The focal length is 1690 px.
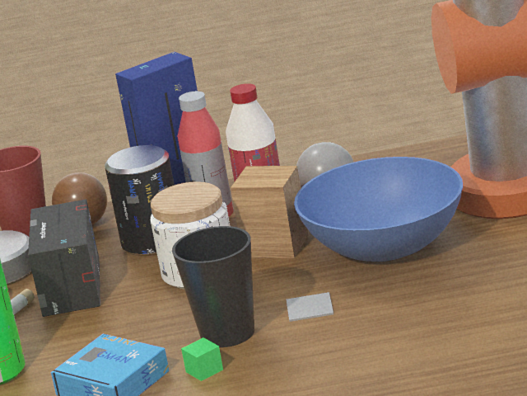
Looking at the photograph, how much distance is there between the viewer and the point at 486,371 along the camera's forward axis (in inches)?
63.17

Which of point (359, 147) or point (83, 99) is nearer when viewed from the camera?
point (359, 147)

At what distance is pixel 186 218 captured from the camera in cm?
181.3

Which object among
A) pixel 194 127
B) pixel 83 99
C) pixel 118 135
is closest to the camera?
pixel 194 127

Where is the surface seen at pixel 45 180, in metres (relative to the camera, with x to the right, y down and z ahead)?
(-0.573, -0.047, 4.456)

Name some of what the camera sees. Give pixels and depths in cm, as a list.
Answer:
- can (137, 193): 190.8 cm
- box (110, 369): 166.2 cm

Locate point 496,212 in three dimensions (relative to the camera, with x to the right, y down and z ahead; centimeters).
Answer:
(26.0, 1.6, 188.7)

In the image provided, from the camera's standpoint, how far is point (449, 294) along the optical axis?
175.4 cm

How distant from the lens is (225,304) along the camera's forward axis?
169.7 cm

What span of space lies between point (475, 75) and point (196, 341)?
43.0cm

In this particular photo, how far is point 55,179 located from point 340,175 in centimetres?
259.9

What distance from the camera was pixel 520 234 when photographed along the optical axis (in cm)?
185.2

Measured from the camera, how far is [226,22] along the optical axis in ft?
17.767

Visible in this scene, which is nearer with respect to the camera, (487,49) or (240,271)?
(240,271)

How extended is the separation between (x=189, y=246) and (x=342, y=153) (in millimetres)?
308

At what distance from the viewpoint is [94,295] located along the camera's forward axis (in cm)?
184.2

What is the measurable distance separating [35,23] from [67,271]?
3.986 meters

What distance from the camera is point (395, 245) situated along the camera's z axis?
70.50 inches
